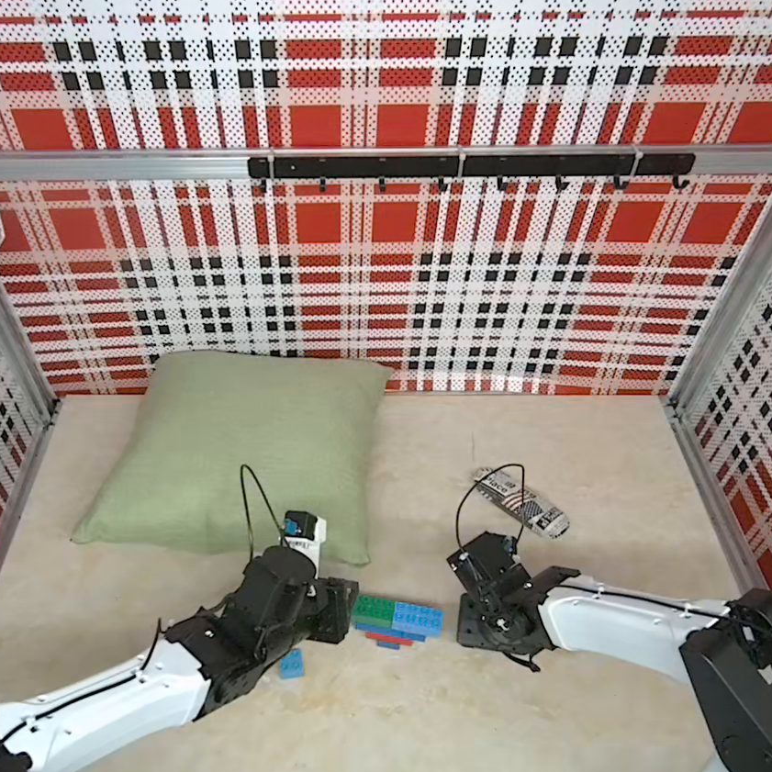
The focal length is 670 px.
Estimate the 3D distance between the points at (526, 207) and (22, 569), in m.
0.932
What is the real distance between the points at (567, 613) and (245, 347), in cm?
78.4
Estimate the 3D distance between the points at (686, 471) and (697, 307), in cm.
27.7
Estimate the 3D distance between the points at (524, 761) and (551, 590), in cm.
30.4
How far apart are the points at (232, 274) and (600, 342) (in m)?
0.657
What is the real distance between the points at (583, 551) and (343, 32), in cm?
78.0
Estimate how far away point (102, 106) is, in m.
0.872
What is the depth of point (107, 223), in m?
1.005
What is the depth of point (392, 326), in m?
1.179
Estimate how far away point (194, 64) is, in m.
0.834
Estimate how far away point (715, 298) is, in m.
1.112
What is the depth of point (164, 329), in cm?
117.2
